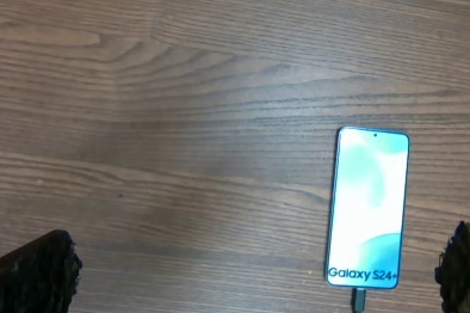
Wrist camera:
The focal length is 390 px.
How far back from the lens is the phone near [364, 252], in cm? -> 38.6 cm
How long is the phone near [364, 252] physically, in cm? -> 15.7 cm
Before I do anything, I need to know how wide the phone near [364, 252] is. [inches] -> 2.9 in
